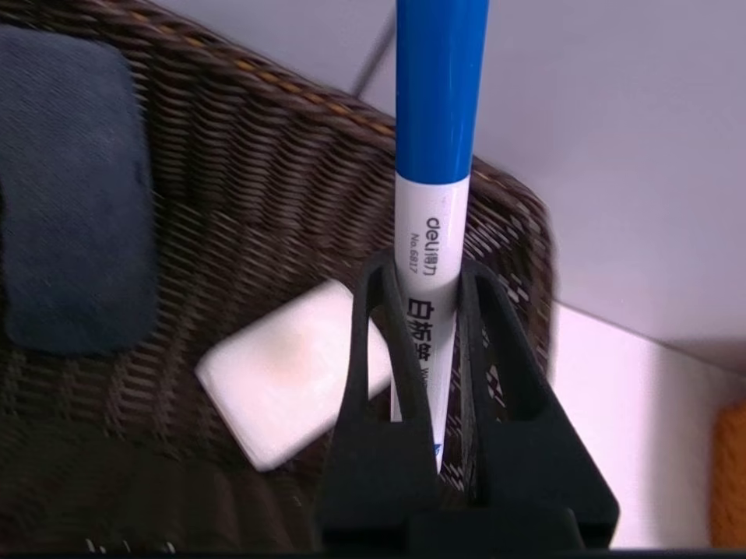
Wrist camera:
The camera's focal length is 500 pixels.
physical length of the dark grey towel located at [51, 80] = 13.8 cm.
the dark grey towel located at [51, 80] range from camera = 18.1 cm.
